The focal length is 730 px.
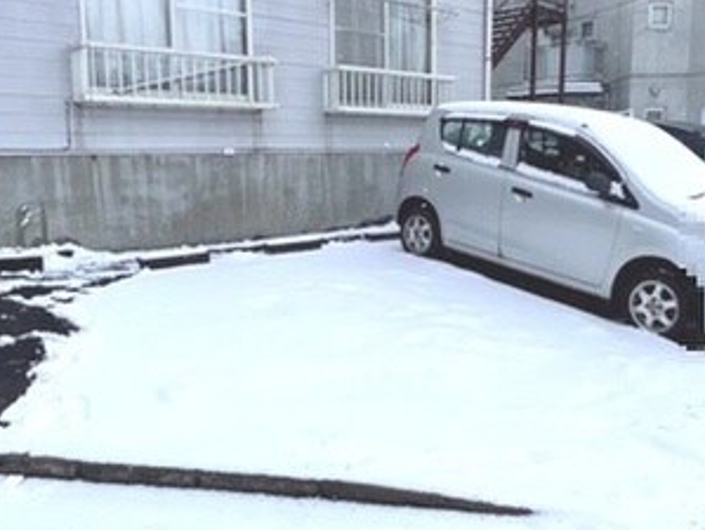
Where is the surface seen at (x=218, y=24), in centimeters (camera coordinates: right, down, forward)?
(-145, -262, 798)

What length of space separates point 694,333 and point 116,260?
5.13m

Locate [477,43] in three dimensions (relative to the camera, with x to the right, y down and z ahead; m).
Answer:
(1.89, -3.34, 10.87)

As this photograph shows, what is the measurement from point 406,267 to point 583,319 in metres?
1.97

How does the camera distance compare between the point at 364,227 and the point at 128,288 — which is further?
the point at 364,227

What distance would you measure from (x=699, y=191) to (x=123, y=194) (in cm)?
533

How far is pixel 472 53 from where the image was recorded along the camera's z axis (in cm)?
1083

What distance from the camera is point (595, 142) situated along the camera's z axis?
596cm

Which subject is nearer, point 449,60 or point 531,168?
point 531,168

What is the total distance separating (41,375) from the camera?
174 inches

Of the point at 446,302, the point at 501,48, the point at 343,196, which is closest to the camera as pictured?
the point at 446,302

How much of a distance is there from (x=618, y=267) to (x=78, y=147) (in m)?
5.05

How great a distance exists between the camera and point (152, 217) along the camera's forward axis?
25.1 feet

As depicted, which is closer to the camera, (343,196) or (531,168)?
(531,168)

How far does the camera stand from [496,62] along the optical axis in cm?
2297

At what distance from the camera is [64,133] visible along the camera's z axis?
23.0 feet

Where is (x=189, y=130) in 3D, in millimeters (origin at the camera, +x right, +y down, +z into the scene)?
(-1721, -1440, 7850)

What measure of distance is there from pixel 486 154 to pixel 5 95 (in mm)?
4383

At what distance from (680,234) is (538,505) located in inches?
115

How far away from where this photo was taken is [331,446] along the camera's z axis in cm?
360

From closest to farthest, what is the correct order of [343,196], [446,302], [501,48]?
[446,302] < [343,196] < [501,48]

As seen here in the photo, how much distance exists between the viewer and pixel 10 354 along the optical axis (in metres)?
4.75

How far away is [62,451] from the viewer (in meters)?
3.51
